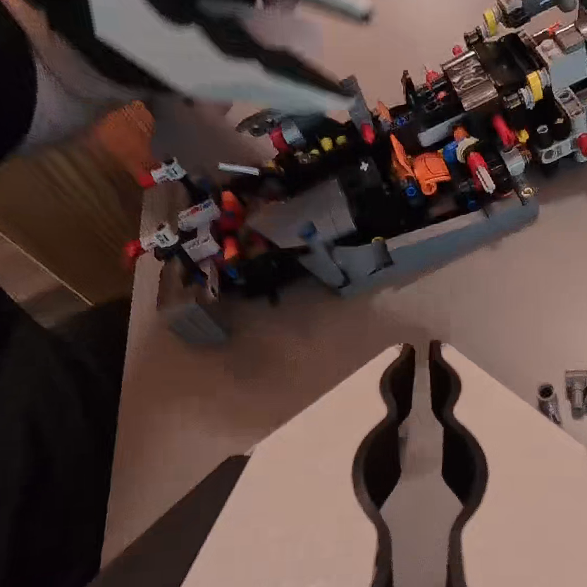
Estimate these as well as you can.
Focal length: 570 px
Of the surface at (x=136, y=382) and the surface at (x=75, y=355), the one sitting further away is the surface at (x=75, y=355).
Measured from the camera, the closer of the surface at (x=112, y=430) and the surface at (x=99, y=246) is the surface at (x=112, y=430).
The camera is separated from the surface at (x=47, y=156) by 69.4 cm.
